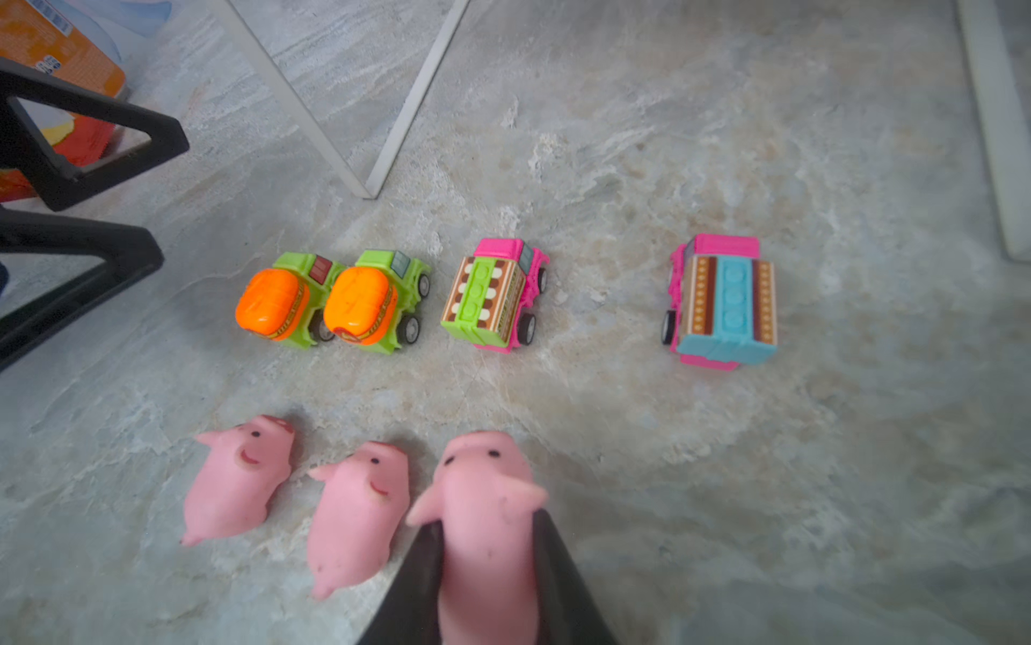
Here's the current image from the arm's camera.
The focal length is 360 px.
- What width must the gripper clear to close on the orange-and-green toy car at (377,292)? [millimeters]
- 37mm
- For this photo, is the pink pig at (363,504) or the orange-and-green toy car at (377,292) closer to the camera?
- The pink pig
- Depth estimate for the tiny pale-pink plastic pig at (245,468), please. [millimeters]
- 144mm
